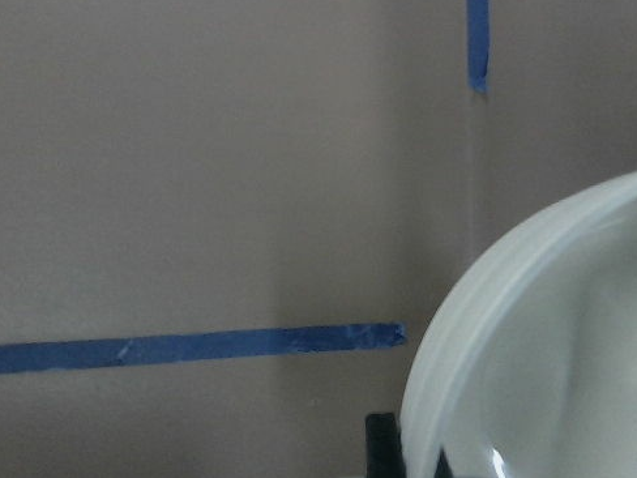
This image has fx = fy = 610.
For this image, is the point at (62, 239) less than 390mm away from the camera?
Yes.
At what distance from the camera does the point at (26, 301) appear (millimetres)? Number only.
217
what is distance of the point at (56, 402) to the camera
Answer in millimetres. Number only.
218
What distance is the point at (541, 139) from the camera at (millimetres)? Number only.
247
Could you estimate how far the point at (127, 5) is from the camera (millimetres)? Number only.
224
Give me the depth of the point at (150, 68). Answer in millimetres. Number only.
225
